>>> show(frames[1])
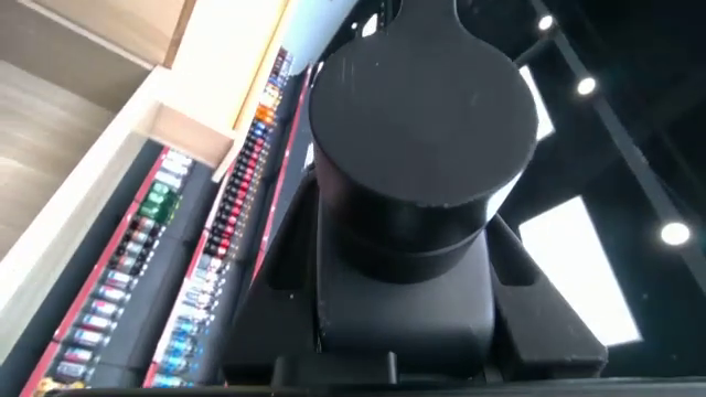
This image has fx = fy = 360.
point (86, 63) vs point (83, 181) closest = Point (83, 181).
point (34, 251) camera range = 15.8 inches.
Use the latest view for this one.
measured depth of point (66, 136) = 25.5 inches.
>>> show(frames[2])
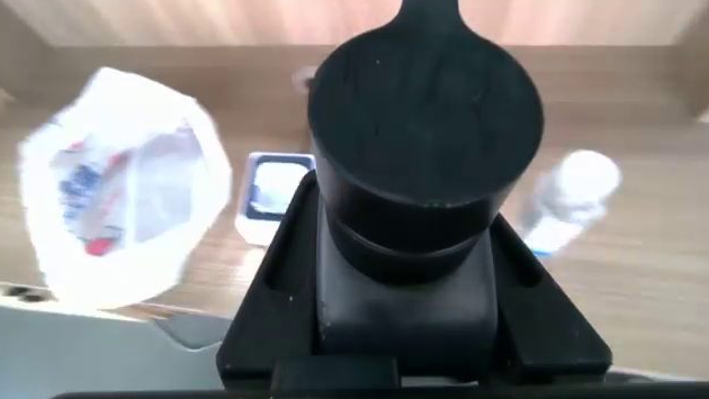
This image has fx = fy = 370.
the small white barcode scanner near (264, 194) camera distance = 18.8 inches.
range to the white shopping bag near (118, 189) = 23.0 inches.
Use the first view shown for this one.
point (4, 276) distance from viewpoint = 14.6 inches.
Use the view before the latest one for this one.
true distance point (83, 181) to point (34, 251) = 4.2 inches.
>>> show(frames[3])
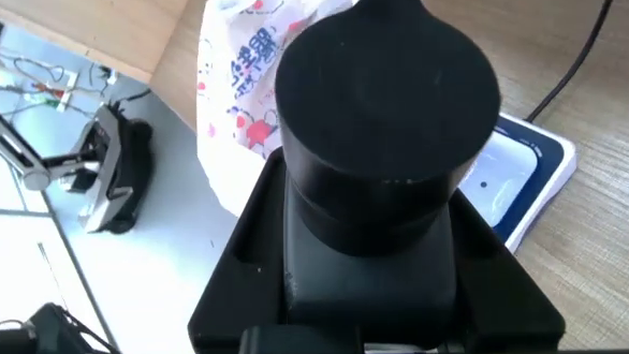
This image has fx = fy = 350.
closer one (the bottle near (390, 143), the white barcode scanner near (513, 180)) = The bottle.
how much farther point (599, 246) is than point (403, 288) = 7.7 inches.
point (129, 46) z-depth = 24.9 inches.
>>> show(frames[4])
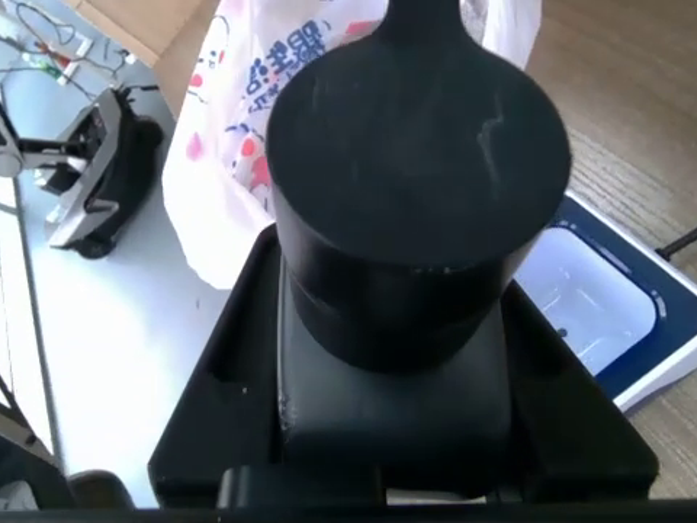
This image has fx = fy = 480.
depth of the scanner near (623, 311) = 8.0 inches.
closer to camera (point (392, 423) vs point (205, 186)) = Point (392, 423).
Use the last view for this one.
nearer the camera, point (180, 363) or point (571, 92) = Point (571, 92).
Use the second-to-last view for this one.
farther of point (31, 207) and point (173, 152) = Point (31, 207).
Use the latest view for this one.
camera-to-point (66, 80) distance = 111.0 inches.
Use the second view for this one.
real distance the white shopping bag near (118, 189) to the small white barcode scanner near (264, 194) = 11.1 inches.
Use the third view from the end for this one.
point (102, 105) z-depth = 20.7 inches.
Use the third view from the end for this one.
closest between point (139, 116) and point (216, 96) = Point (139, 116).
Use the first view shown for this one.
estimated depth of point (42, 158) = 23.9 inches.
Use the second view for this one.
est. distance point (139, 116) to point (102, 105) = 2.0 inches.
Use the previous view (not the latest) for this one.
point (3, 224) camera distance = 102.6 inches.
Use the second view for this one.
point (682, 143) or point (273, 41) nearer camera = Point (682, 143).
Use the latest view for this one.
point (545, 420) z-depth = 3.0 inches.
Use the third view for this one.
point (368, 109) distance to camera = 1.9 inches.
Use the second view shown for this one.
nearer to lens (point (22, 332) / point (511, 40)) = Point (511, 40).
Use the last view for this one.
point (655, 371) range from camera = 7.6 inches.
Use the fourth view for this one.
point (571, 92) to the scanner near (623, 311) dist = 7.0 inches.
